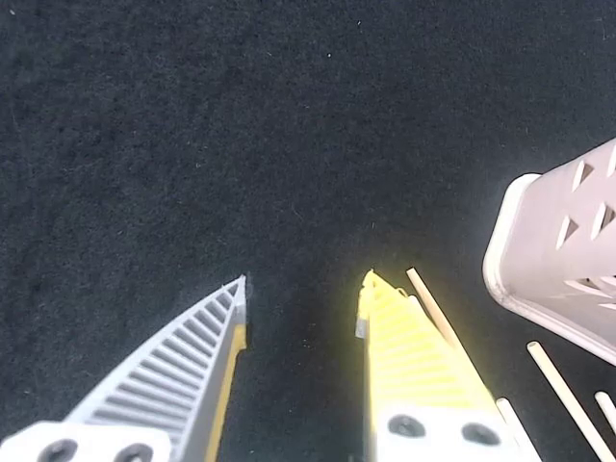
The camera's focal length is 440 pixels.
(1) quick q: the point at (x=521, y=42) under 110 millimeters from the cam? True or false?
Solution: False.
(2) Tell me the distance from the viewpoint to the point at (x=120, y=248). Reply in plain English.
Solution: Looking through the camera, the point at (x=120, y=248) is about 174 millimeters away.
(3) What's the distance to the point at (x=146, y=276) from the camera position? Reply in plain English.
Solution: The camera is separated from the point at (x=146, y=276) by 174 millimeters.
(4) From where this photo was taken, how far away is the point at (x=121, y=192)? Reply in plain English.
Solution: The distance between the lens and the point at (x=121, y=192) is 179 millimeters.
